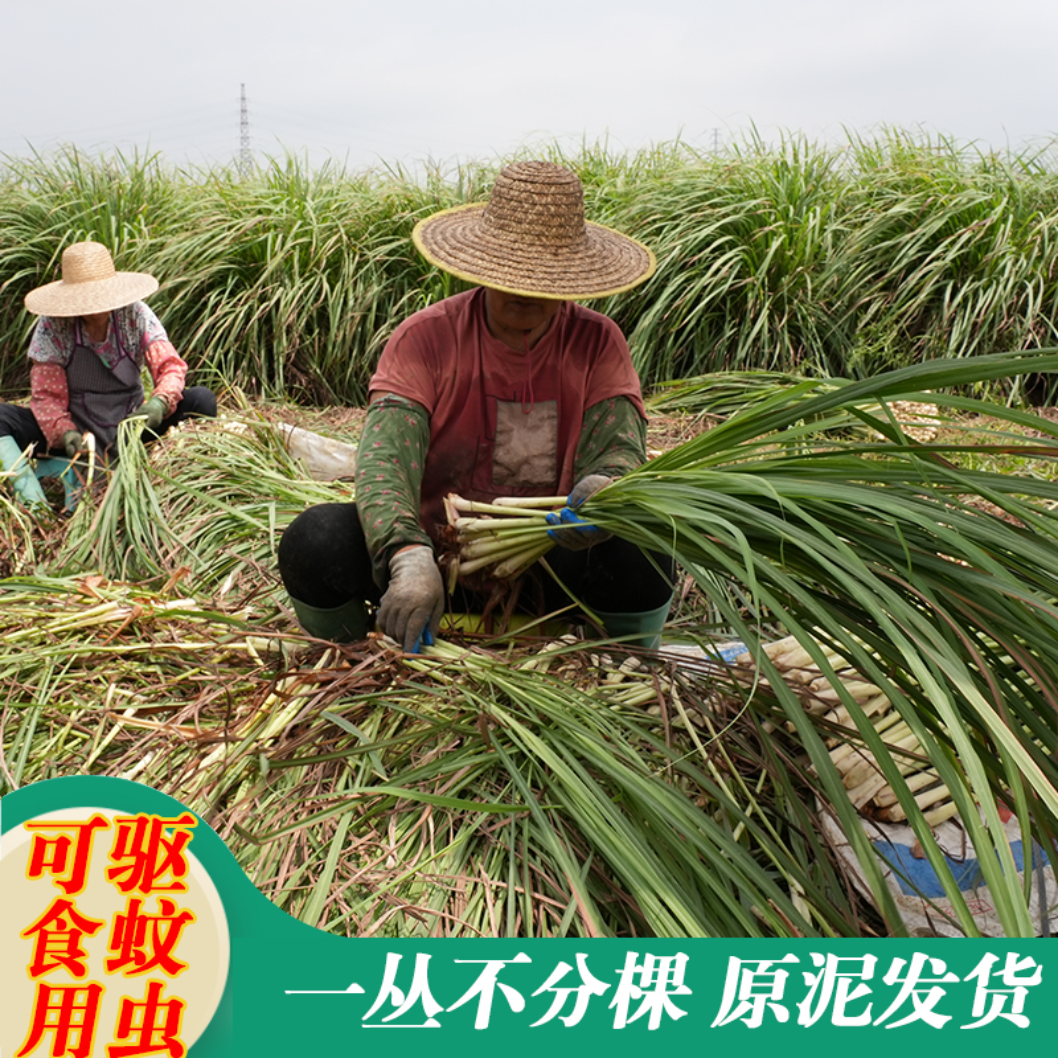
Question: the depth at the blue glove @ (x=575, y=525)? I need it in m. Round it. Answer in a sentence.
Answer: It's 2.5 m away.

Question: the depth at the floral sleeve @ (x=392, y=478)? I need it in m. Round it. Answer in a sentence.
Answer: It's 2.7 m away.

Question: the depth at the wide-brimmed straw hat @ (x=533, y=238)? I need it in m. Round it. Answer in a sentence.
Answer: It's 2.7 m away.

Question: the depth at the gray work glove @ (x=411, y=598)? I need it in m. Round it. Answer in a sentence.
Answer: It's 2.5 m away.

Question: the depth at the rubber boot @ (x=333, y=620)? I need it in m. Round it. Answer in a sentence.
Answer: It's 2.8 m away.

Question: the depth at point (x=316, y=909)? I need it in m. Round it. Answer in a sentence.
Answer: It's 2.2 m away.

